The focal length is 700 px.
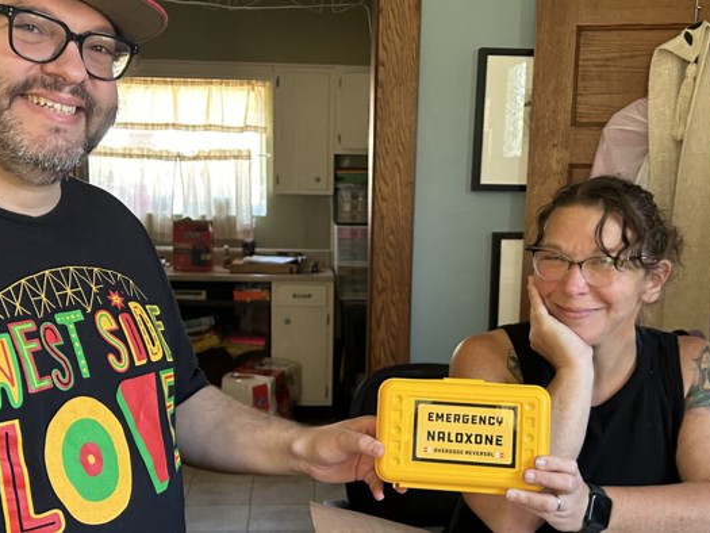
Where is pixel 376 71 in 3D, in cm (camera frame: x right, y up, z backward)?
(6, 58, -207)

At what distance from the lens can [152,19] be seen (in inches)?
40.0

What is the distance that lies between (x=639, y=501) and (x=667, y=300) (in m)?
0.90

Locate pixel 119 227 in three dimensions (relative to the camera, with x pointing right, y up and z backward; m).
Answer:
(-0.36, 0.06, -1.08)

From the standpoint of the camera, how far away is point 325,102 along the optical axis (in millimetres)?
4470

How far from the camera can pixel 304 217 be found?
4.81 metres

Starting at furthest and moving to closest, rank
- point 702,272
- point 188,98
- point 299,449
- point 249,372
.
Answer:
1. point 188,98
2. point 249,372
3. point 702,272
4. point 299,449

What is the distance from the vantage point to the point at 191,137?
186 inches

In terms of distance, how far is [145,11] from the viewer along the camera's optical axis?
3.24 feet

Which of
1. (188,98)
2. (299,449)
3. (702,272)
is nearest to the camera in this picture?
(299,449)

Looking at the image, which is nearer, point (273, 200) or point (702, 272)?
point (702, 272)

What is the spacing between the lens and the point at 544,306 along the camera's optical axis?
1.24 metres

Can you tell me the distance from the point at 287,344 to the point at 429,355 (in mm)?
2028

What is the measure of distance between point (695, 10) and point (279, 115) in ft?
9.79

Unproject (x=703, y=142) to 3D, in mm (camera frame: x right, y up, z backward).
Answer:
(908, 322, -1804)

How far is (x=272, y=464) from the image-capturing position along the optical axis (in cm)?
113

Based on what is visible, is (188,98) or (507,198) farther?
(188,98)

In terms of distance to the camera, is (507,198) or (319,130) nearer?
(507,198)

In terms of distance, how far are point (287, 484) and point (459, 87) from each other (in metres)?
2.09

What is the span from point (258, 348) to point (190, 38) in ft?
6.71

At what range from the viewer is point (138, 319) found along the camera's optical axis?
1021 millimetres

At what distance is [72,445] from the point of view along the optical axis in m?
0.87

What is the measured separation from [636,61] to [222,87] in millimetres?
3232
